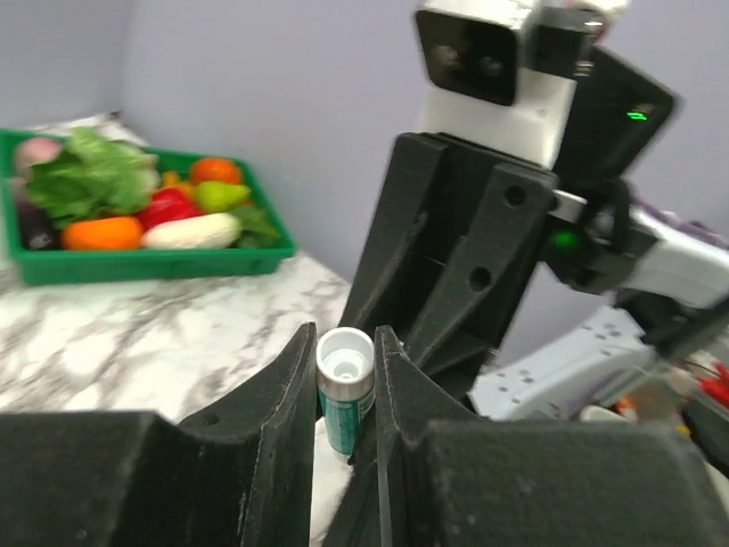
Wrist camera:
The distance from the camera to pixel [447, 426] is 3.2 cm.
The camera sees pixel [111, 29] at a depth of 73.9 cm.
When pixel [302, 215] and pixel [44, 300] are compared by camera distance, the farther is pixel [302, 215].
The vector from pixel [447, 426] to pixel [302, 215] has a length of 83.7 cm.
